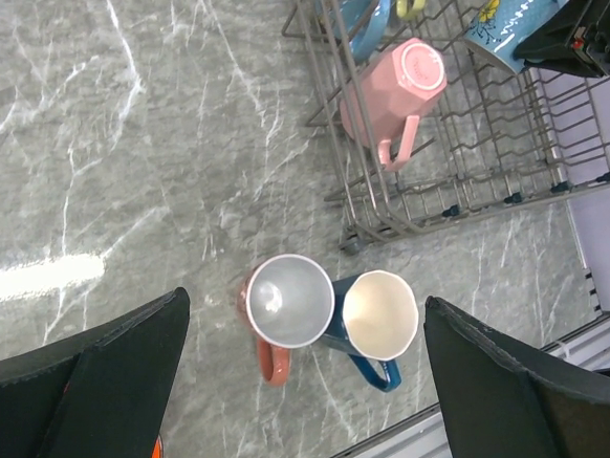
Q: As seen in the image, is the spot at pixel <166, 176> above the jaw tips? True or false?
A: True
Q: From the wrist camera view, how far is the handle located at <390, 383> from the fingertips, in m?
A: About 0.274 m
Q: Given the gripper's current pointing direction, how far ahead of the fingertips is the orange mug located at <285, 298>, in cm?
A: About 16.5 cm
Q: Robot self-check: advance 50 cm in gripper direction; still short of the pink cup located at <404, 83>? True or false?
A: False
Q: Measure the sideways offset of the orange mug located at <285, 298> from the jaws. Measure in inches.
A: Left by 1.4 in
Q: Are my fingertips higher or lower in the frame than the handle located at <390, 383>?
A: Higher
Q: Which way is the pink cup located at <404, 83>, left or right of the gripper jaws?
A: Right
